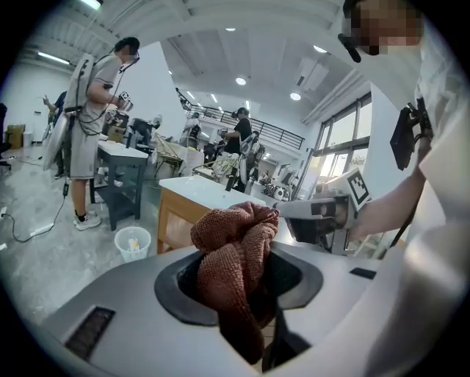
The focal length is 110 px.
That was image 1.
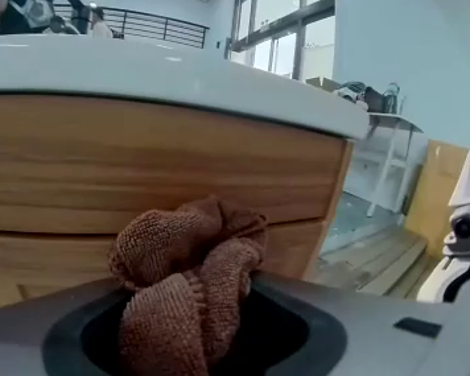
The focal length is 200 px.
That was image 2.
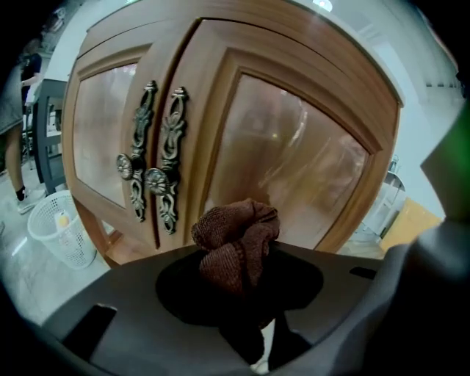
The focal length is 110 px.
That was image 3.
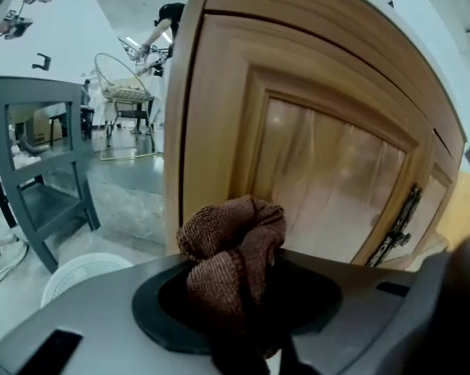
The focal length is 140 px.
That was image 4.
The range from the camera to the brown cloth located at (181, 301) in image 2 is 6.2 cm.
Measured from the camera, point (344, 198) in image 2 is 178.1 cm away.
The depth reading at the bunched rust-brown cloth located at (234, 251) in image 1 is 7.4 cm.
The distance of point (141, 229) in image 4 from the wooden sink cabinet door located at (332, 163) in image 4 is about 80.9 cm.
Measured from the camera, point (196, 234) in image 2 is 8.7 cm away.
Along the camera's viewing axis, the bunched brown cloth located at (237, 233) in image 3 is 8.5 cm out.
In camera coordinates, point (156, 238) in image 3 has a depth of 12.0 cm.
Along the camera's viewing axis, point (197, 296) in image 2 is 6.6 cm out.
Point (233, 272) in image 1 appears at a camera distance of 6.4 cm.
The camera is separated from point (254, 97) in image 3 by 7.2 cm.
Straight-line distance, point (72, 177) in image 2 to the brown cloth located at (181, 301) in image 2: 7.4 cm.
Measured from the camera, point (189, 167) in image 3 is 8.8 cm away.
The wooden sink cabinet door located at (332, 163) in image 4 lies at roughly 9.6 cm from the camera.
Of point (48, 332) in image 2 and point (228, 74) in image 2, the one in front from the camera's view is point (48, 332) in image 2.
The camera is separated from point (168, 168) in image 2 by 9.6 cm.
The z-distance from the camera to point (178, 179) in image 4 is 9.4 cm.
